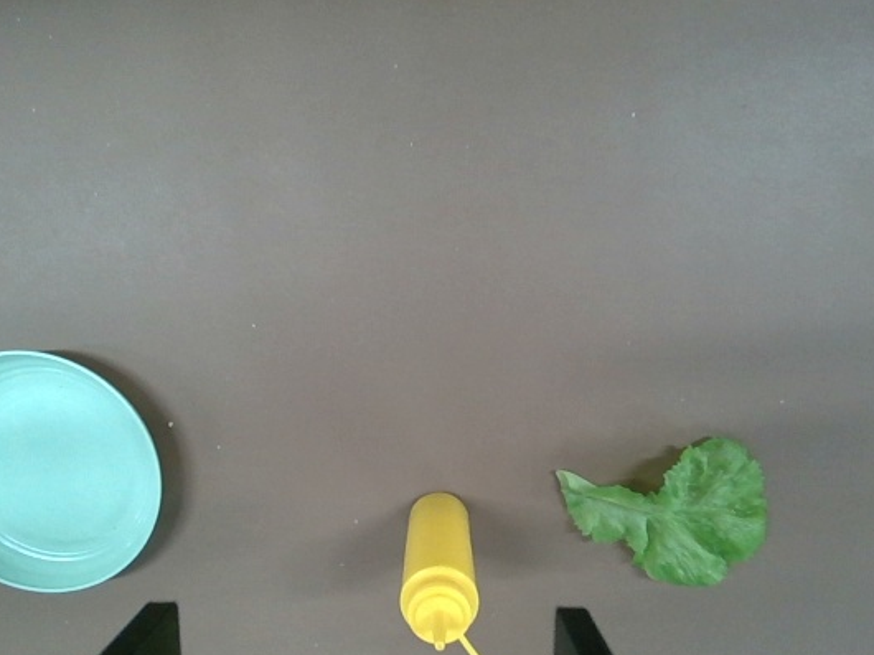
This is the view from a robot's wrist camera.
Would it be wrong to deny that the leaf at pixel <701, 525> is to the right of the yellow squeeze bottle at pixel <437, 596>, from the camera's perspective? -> yes
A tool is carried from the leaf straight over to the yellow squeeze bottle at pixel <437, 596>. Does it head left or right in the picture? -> left
